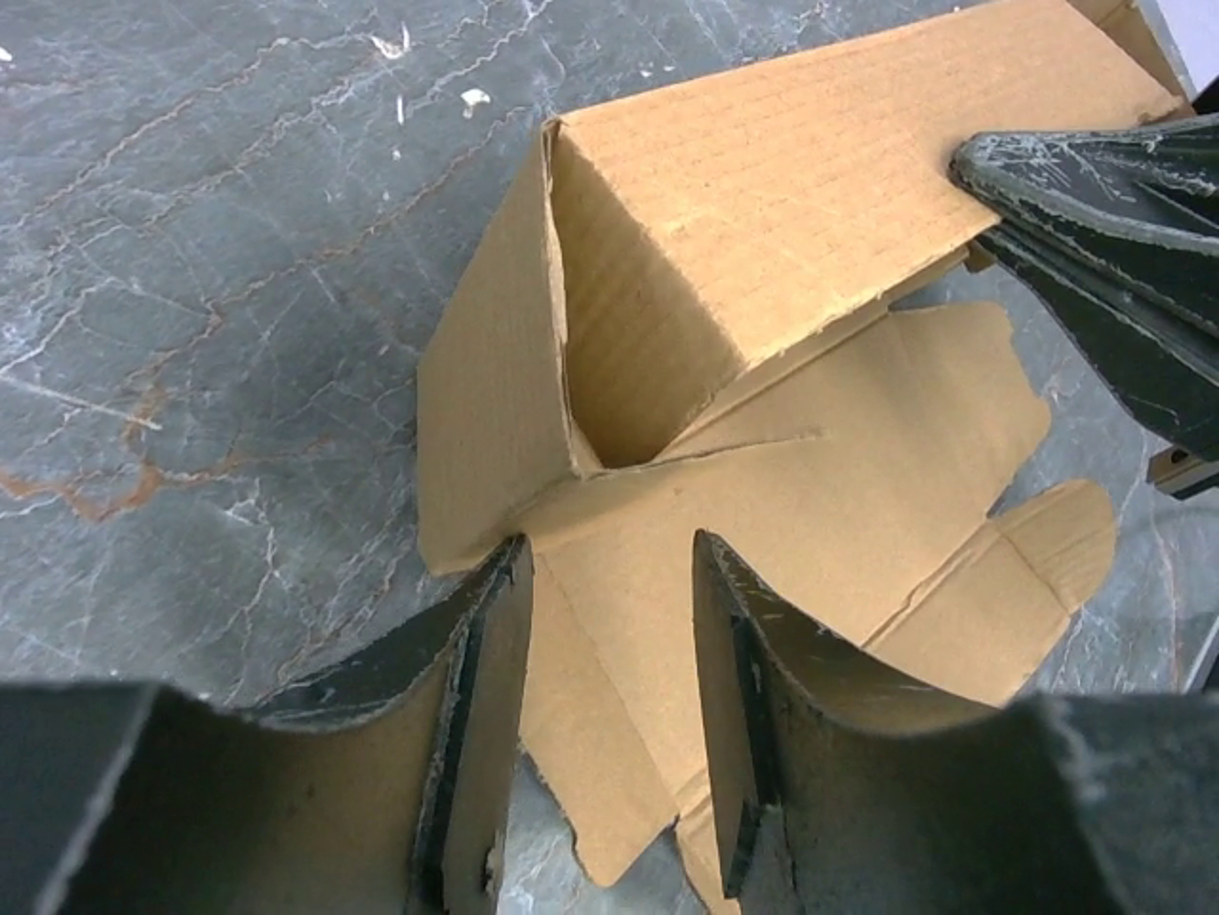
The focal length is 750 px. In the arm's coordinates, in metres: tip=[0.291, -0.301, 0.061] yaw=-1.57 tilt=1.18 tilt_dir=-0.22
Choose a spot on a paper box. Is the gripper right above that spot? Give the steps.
Paper box: at (671, 353)
Going straight down, the gripper lands at: (520, 578)
Error right in the picture ≈ -0.011 m, ignoring height (the point only appears right of the landing spot because of the viewpoint)
Error up in the picture ≈ 0.026 m
Picture right, in the arm's axes = (cos(yaw), sin(yaw)) = (cos(-1.57), sin(-1.57)) = (0.001, -1.000)
Picture up, in the arm's axes = (-sin(yaw), cos(yaw)) = (1.000, 0.001)
Move = error right × picture right + error up × picture up = -0.011 × (0.001, -1.000) + 0.026 × (1.000, 0.001) = (0.026, 0.011) m
New position = tip + move = (0.291, -0.301) + (0.026, 0.011) = (0.317, -0.290) m
Distance to move = √(0.026² + 0.011²) = 0.028 m
Lined up (within 0.02 m)? 0.028 ≥ 0.02, so no
